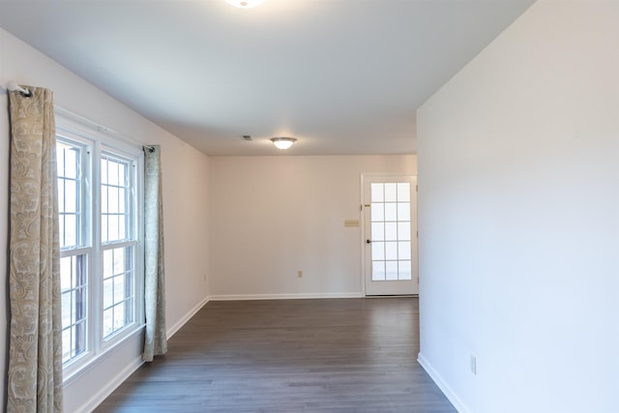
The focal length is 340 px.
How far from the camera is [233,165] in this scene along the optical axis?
5816 mm

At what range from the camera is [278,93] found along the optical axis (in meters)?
2.74

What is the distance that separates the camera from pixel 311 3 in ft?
5.03

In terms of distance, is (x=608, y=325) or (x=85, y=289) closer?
(x=608, y=325)

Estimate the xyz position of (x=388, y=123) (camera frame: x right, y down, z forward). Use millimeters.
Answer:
(862, -909, 3740)

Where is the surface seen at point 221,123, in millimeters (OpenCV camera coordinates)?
(-928, -882, 3629)

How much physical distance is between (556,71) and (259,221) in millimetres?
4834

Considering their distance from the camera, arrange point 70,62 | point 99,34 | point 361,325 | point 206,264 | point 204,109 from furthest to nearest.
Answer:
point 206,264 → point 361,325 → point 204,109 → point 70,62 → point 99,34

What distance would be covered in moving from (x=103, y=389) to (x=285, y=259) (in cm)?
341

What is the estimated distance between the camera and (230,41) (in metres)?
1.88

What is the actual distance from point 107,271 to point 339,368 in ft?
7.30

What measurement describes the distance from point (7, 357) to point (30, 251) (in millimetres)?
554

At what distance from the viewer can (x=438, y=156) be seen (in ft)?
9.20

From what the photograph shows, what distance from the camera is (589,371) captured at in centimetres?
132

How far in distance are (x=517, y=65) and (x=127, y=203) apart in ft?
10.8

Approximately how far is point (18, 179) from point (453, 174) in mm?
2690

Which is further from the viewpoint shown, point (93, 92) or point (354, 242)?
point (354, 242)

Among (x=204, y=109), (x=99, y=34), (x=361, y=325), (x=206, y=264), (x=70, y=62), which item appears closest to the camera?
(x=99, y=34)

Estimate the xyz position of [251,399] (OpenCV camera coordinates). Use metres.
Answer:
(-0.45, 1.50, 2.65)

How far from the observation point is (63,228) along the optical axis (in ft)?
7.75

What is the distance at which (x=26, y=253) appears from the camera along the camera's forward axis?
179 cm

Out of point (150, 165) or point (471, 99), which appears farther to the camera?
point (150, 165)

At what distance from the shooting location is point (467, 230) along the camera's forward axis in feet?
7.53
